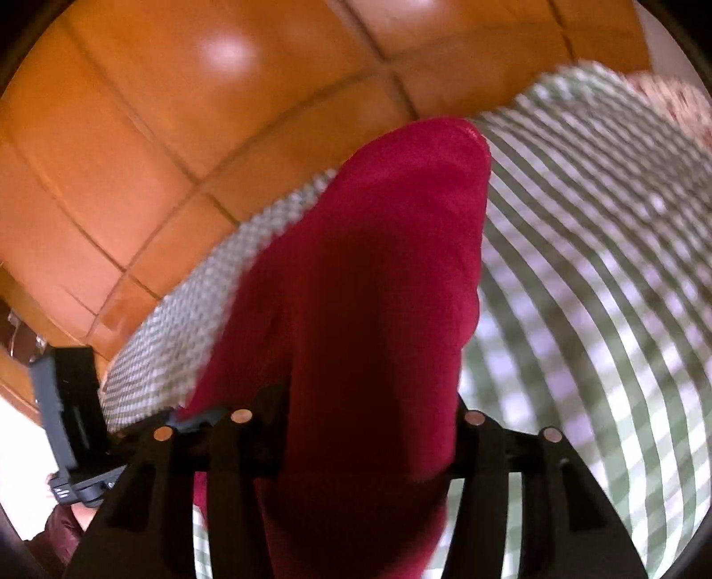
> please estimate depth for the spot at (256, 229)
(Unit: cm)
45.8 cm
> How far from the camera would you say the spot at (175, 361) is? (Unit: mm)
385 mm
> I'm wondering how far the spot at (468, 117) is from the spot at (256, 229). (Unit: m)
0.436 m
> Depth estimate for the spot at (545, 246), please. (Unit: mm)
176 mm
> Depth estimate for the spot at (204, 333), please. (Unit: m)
0.367 m
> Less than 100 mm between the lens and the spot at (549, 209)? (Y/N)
N
